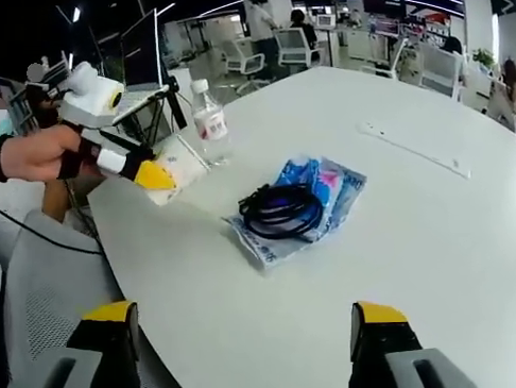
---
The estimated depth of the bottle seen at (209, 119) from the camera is 38.6 cm.
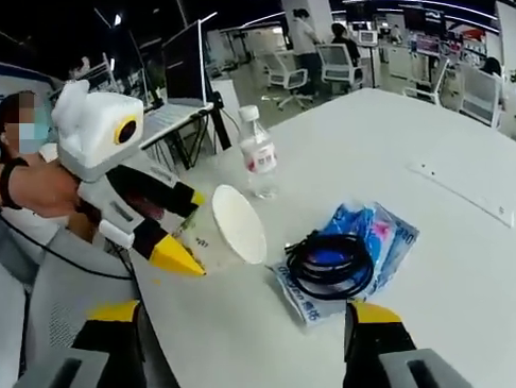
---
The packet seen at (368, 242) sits 27.6 cm from the camera.
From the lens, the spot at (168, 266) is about 16.7 cm away.
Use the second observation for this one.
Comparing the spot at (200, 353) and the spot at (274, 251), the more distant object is the spot at (274, 251).
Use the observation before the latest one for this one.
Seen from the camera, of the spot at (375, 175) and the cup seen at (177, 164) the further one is the spot at (375, 175).
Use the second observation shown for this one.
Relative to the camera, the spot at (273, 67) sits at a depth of 289.1 cm.
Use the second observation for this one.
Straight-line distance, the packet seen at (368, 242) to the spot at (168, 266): 25.1 cm.
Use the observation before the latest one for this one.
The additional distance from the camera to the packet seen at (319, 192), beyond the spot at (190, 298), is 6.1 cm.
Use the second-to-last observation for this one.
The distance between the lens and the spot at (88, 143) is 19.4 cm.
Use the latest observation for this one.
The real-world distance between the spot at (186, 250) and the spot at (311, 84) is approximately 329.3 cm.
